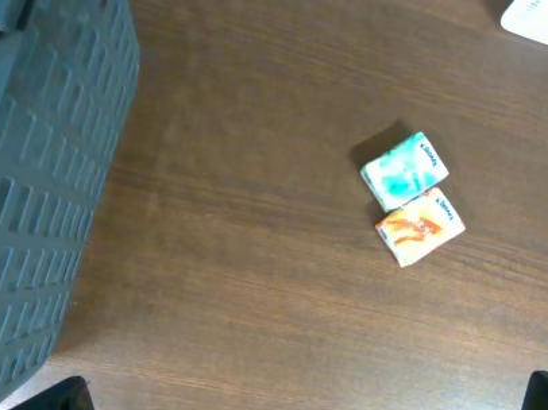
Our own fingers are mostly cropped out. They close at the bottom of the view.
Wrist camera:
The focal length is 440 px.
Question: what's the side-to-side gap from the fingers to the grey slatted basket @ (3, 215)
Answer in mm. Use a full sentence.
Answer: Compared with the fingertips, the grey slatted basket @ (3, 215) sits off to the side by 169 millimeters to the left.

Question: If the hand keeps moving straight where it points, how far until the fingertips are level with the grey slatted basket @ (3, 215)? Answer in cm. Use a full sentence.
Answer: The fingertips would draw level with the grey slatted basket @ (3, 215) after a forward move of 15.0 centimeters.

